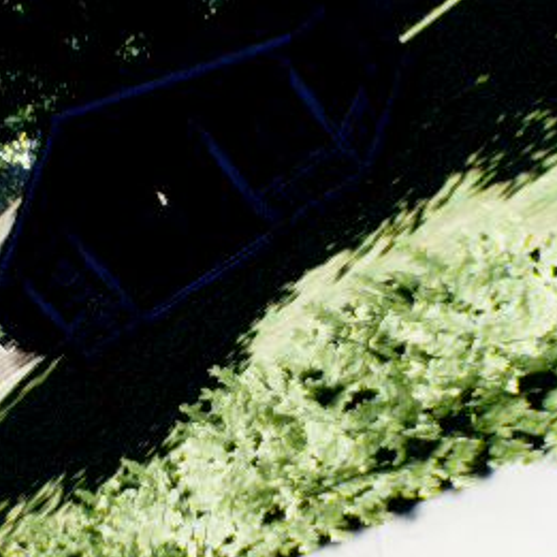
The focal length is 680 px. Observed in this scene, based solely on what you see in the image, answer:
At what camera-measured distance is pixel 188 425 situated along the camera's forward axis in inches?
286

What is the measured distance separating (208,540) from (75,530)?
203 cm

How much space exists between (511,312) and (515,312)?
28 millimetres

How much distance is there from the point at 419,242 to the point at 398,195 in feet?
9.83

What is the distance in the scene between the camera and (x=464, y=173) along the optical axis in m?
12.3

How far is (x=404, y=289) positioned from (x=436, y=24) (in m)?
27.5

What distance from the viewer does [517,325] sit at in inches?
216

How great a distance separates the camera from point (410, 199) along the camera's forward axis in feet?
42.6

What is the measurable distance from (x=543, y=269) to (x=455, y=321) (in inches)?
27.2

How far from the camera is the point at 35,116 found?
35.6 m

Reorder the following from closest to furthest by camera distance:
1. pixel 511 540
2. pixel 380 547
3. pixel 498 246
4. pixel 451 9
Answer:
pixel 511 540 < pixel 380 547 < pixel 498 246 < pixel 451 9

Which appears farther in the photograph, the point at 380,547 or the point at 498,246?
the point at 498,246

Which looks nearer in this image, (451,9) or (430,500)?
(430,500)

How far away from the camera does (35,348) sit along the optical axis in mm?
27488

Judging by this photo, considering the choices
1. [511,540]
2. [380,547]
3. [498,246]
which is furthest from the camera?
[498,246]

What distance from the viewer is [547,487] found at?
16.5ft

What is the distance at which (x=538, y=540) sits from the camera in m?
4.67

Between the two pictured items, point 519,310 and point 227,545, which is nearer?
point 519,310

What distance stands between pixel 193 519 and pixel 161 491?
0.66 m

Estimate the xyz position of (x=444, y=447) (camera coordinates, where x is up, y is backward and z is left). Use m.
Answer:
(-1.35, -5.61, -1.26)

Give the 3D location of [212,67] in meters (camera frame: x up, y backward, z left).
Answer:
(4.58, -15.47, 1.57)

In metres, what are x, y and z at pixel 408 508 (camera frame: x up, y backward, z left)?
(-1.89, -5.66, -1.01)

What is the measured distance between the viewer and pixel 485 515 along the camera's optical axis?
16.8 ft
